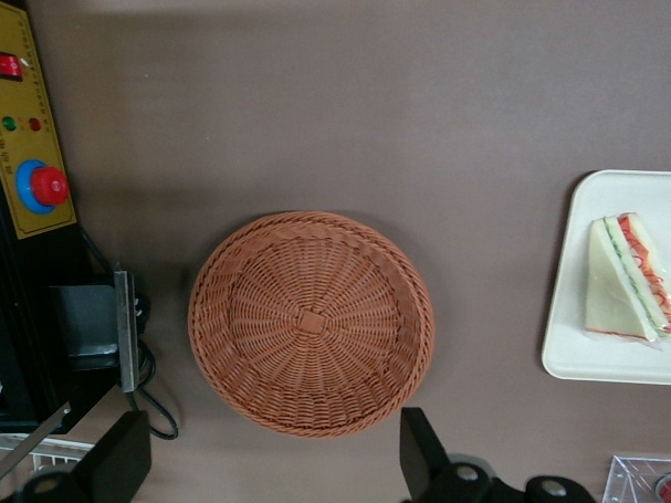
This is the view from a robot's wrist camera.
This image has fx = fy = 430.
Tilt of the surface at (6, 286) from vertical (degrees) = 48
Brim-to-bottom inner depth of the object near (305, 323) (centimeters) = 4.3
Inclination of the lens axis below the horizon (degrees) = 75
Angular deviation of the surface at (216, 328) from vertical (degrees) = 35
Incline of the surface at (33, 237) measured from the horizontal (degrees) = 90
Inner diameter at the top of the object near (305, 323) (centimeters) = 27.3
